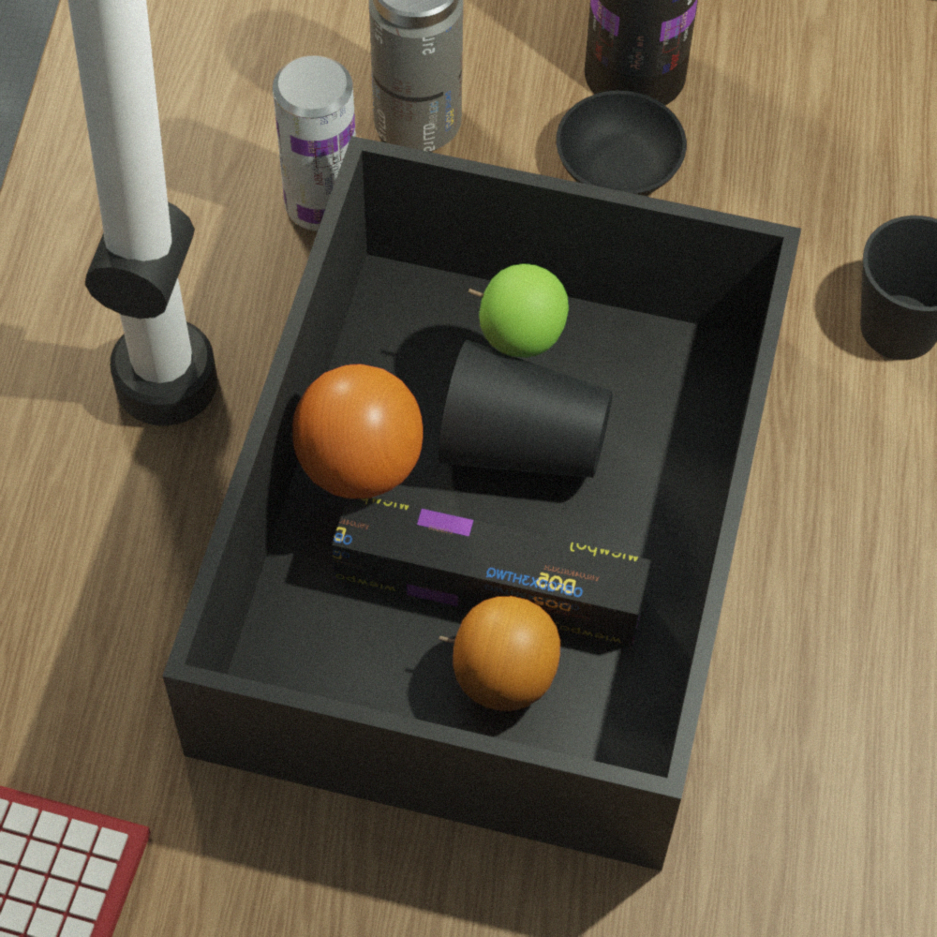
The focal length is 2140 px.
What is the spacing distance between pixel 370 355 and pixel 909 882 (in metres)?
0.497

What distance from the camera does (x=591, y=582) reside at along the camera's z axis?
132.5 cm

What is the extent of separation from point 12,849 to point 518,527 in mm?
378

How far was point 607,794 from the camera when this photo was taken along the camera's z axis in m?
1.200

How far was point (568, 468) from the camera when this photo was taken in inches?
53.90

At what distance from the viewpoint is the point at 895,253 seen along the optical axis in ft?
4.772

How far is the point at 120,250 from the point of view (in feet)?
4.208

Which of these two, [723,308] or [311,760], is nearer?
[311,760]

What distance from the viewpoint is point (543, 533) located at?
54.85 inches

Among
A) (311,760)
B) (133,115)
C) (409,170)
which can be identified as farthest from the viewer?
(409,170)

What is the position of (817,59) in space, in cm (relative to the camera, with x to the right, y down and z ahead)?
(26.1, -30.6, 159.9)

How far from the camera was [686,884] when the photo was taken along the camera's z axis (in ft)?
4.199

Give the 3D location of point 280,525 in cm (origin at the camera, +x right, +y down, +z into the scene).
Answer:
(-12.2, 3.7, 139.4)

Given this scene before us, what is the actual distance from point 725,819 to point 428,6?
1.858ft

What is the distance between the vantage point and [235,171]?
1.540m

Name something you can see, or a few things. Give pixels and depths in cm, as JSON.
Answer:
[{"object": "bowl", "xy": [621, 141], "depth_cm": 155.3}, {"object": "cup", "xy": [521, 416], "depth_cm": 135.4}]

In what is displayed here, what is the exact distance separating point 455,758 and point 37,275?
1.657 feet

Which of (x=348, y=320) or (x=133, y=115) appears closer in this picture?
(x=133, y=115)
